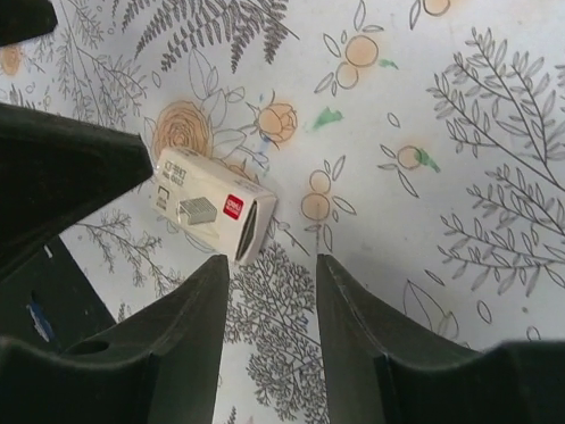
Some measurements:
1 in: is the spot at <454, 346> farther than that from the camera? yes
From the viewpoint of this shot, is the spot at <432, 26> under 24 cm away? yes
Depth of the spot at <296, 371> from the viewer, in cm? 19.1 cm
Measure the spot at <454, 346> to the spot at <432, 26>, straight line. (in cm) 11.3 cm
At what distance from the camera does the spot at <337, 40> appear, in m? 0.168 m
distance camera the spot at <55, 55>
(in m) 0.270 m
